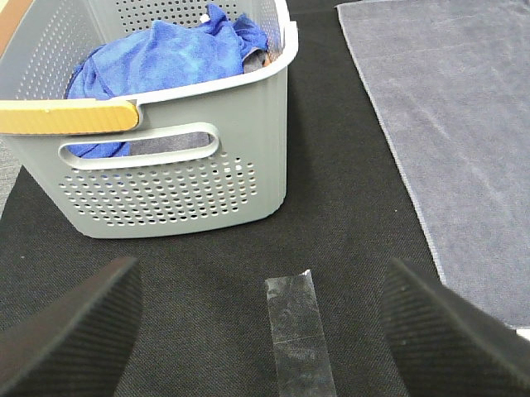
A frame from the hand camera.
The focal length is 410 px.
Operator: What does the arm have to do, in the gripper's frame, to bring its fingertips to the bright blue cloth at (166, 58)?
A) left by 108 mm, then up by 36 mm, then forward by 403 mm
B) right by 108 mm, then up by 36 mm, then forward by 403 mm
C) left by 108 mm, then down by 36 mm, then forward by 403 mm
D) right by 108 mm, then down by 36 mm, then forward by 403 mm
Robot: A)
